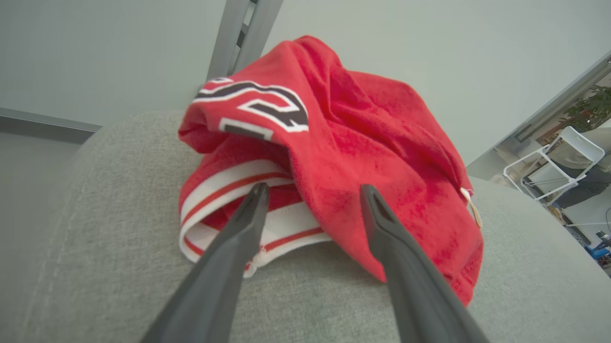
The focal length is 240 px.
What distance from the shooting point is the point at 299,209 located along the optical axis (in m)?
0.118

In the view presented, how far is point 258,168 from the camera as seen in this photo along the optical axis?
119 mm

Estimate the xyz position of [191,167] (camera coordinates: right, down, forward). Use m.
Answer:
(-0.078, -0.002, 0.160)

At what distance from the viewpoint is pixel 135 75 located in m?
0.403

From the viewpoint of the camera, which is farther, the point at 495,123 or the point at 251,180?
the point at 495,123

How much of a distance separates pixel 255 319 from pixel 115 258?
74mm

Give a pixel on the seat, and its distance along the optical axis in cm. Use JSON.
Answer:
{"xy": [119, 229], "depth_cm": 12.0}

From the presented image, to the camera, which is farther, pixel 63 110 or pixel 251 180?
pixel 63 110

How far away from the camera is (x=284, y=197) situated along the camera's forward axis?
0.121 m

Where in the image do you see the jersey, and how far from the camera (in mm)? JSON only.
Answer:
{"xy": [363, 118], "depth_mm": 141}

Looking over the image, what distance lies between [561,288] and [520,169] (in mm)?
3402

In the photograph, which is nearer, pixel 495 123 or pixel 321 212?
pixel 321 212

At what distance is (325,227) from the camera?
10.4 centimetres

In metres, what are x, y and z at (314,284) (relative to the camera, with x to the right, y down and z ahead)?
(0.005, 0.065, 0.133)

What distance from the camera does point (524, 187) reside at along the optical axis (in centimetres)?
247.5

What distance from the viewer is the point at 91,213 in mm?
125

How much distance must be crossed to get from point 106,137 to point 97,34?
1.011 ft

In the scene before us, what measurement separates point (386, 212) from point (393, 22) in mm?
498

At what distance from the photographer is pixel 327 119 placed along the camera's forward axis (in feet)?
0.458
